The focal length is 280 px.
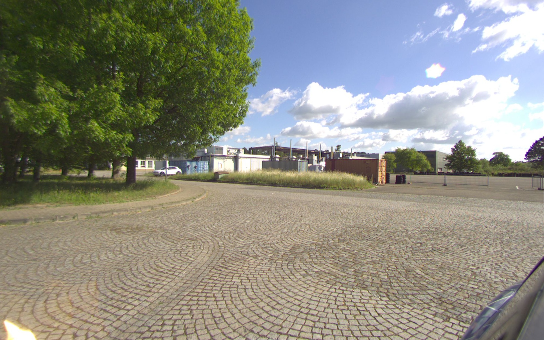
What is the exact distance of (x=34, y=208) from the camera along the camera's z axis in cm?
850

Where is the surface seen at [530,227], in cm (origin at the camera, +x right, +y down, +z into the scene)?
(686, 153, 737)

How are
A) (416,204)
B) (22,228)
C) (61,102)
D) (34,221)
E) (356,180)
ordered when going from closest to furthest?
(22,228), (34,221), (61,102), (416,204), (356,180)

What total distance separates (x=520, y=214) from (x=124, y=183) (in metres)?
17.5

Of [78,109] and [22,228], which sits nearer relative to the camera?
[22,228]

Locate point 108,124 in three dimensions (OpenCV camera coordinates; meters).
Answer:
(-5.42, -1.38, 9.50)

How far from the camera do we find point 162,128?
14.3 metres

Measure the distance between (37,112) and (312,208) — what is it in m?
8.89

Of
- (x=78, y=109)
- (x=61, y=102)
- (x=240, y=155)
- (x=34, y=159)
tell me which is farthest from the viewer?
(x=240, y=155)

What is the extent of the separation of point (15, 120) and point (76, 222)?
9.84ft

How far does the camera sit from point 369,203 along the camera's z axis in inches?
492

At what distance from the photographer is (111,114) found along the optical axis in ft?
31.8

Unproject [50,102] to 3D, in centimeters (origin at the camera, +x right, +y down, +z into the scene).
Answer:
(-625, -178, 806)

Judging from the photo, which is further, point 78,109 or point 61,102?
point 78,109

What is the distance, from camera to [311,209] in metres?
10.1

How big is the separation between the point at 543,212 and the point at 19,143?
925 inches

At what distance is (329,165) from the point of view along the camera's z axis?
104 ft

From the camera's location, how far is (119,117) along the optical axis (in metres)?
9.39

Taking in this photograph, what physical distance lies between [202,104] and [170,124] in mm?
2047

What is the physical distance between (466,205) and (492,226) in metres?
4.92

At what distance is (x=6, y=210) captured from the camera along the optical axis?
7.98 m

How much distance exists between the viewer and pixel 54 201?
935 cm

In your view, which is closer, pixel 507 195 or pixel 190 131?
pixel 190 131
